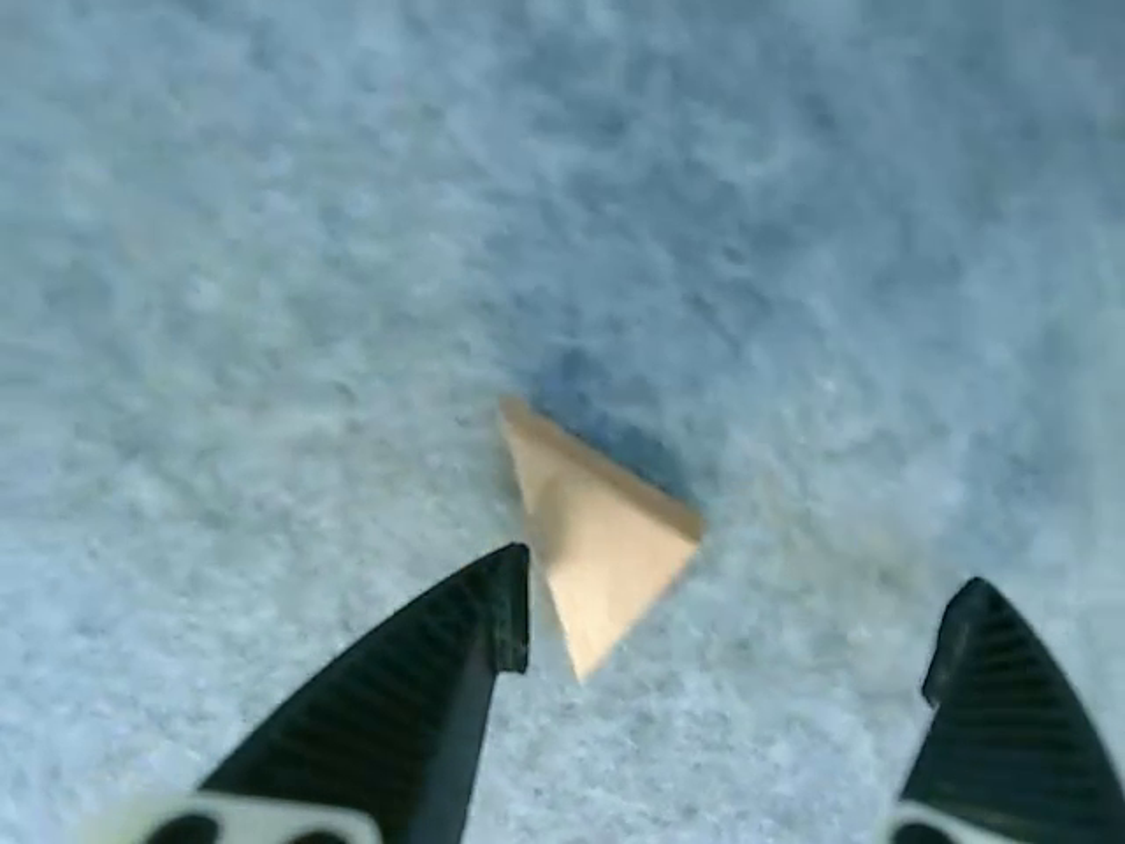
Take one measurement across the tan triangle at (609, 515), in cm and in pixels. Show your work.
Actual size ≈ 2.3 cm
Edge pixels: (531, 542), (668, 496)
Size in pixels = sqrt((668 - 531)^2 + (542 - 496)^2) = 145 px
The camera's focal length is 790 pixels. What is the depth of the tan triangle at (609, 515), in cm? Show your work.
Depth = focal length * actual size / size in pixels = 790 * 2.3 / 145 = 12.5 cm
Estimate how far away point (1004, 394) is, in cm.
11.6
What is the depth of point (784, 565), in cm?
13.3
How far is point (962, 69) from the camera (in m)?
0.099
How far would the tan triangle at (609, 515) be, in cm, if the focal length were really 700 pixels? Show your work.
Depth = focal length * actual size / size in pixels = 700 * 2.3 / 145 = 11.1 cm
